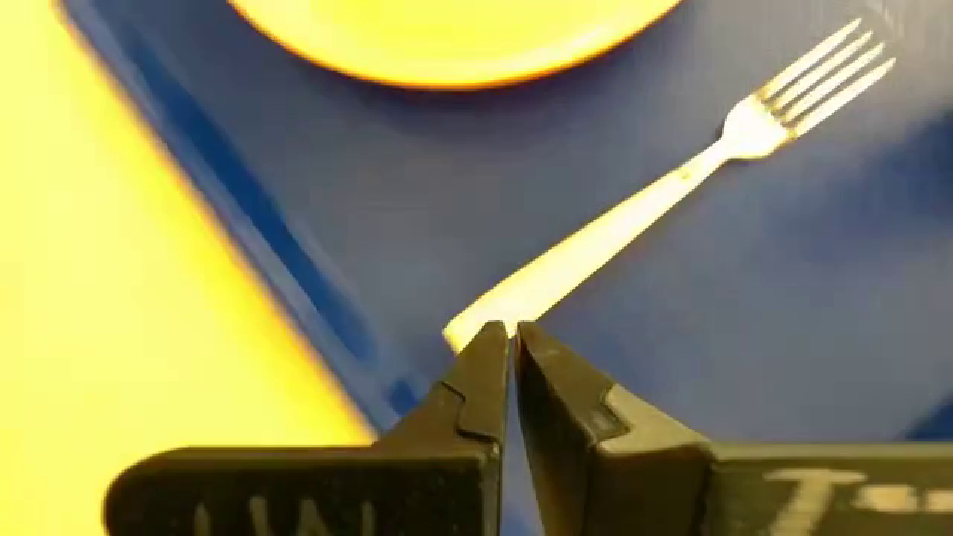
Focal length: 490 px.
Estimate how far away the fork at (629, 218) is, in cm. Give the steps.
Real size: about 21.6 cm
Edges: (452, 345), (877, 42)
Size in pixels = sqrt((877 - 452)^2 + (345 - 42)^2) = 522 px
Distance = focal length * real size / size in pixels = 490 * 21.6 / 522 = 20.3 cm
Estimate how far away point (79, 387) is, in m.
0.214
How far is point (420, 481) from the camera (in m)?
0.034
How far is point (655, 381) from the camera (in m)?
0.193
